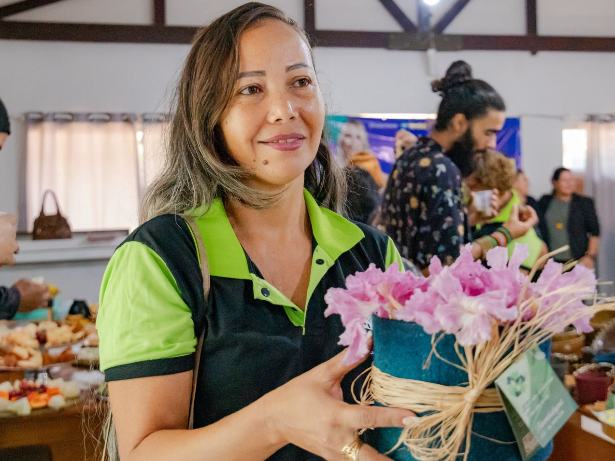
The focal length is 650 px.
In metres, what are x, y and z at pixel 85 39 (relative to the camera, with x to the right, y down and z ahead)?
(-2.44, -2.10, 7.30)

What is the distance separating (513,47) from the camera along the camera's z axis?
8085 mm

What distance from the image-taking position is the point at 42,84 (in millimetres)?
7188

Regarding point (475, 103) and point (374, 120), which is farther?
point (374, 120)

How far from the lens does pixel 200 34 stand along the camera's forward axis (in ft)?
3.90

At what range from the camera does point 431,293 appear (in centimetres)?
71

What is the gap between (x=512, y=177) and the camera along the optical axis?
332cm

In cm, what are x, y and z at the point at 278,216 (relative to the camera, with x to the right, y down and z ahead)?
(-5, -3, 122)

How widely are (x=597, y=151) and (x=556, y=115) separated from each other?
0.72 meters

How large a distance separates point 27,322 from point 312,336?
8.76 feet

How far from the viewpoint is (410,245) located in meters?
2.46

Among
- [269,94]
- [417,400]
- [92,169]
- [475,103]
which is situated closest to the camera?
[417,400]

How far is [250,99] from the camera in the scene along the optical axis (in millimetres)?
1108

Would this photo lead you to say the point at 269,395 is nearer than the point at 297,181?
Yes

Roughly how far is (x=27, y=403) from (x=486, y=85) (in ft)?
6.99

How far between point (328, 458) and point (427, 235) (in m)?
1.65

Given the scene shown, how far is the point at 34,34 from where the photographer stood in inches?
284

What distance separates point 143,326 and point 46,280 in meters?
6.28

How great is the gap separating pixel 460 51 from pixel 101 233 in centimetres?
476

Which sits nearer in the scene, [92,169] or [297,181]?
[297,181]

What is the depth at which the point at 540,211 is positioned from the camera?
670 cm

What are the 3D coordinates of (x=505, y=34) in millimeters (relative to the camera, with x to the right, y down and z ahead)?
(2500, -2469, 8122)

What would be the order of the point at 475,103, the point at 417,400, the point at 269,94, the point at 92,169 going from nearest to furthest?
the point at 417,400
the point at 269,94
the point at 475,103
the point at 92,169
